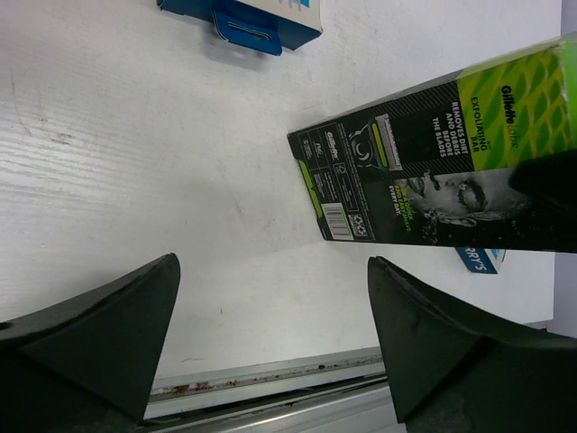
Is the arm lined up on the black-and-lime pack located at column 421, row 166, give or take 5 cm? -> no
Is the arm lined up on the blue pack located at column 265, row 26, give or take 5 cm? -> yes
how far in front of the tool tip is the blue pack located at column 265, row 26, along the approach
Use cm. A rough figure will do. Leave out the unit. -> 18
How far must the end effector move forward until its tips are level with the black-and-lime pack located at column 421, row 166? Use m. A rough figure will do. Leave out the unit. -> 0.08
